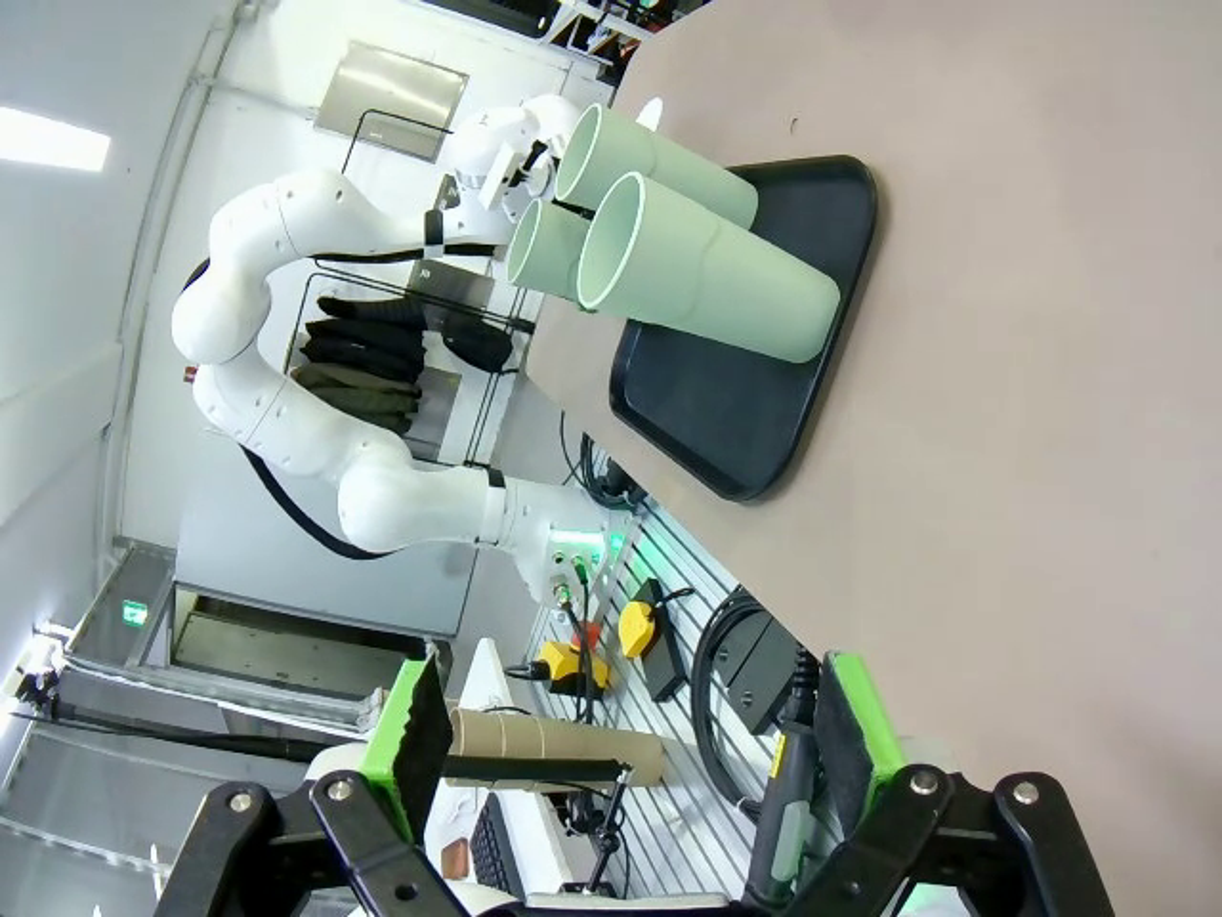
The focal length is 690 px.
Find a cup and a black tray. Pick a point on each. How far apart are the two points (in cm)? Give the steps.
Cup: at (663, 262), depth ≈ 37.3 cm
Black tray: at (722, 409), depth ≈ 54.9 cm
Difference across the image ≈ 8.8 cm
Depth difference = 54.9 - 37.3 = 17.6 cm
Straight-line distance = sqrt(difference across the image^2 + depth difference^2) = sqrt(8.8^2 + 17.6^2) = 19.7 cm
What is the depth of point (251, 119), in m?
3.469
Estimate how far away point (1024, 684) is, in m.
0.266
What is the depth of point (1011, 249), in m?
0.314
